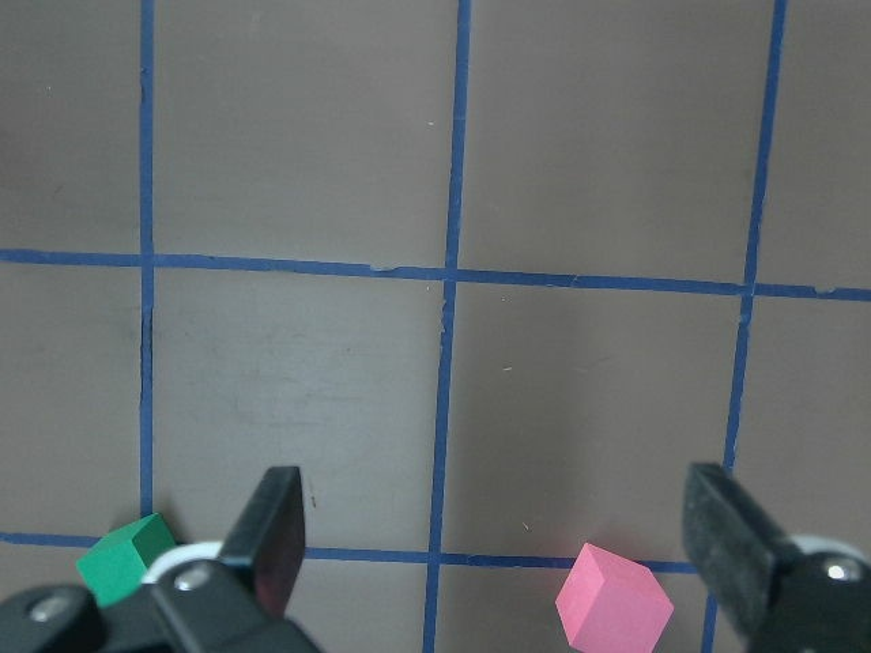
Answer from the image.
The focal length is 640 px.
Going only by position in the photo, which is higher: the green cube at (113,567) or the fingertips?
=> the fingertips
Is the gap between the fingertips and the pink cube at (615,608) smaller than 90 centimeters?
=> yep
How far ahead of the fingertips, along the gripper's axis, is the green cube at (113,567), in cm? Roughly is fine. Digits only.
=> 27
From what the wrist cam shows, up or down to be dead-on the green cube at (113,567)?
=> down
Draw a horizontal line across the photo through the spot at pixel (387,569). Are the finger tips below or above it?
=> above
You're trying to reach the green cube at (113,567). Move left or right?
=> left
